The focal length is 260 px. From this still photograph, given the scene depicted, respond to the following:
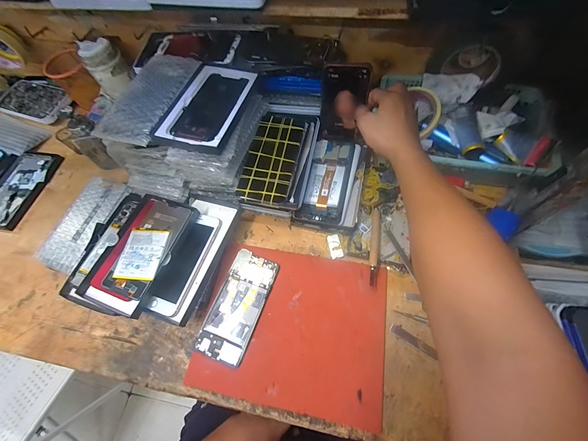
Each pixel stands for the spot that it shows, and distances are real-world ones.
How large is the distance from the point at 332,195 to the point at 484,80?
0.315m

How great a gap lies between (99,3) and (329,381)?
62.8 centimetres

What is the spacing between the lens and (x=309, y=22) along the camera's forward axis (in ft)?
1.409

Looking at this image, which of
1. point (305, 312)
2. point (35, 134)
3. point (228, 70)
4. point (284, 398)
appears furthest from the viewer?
point (35, 134)

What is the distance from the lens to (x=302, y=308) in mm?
378

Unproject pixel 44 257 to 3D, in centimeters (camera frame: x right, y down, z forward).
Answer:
(-40.2, 5.9, 41.9)

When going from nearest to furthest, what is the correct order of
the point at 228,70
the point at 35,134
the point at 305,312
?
the point at 305,312 < the point at 228,70 < the point at 35,134

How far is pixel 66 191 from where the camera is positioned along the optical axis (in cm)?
51.6

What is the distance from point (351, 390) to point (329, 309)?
10.1cm

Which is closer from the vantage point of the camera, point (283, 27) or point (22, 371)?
point (283, 27)

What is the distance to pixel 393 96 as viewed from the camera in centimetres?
37.3

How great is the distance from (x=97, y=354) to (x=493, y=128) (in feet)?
2.260

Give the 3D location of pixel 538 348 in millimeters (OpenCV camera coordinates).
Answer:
(154, 81, 164)

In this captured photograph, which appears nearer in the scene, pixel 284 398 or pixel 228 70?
pixel 284 398

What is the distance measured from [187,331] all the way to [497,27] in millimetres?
627

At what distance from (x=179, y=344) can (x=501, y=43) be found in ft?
2.097

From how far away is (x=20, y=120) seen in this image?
59.1cm

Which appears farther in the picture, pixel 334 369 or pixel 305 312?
pixel 305 312

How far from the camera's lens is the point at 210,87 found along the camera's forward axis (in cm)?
39.5

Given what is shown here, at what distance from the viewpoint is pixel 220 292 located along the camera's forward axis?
1.289ft

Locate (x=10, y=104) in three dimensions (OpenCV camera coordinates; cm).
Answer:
(-65.0, -26.7, 59.6)

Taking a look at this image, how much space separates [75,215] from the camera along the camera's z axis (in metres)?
0.450

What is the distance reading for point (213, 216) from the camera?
17.00 inches
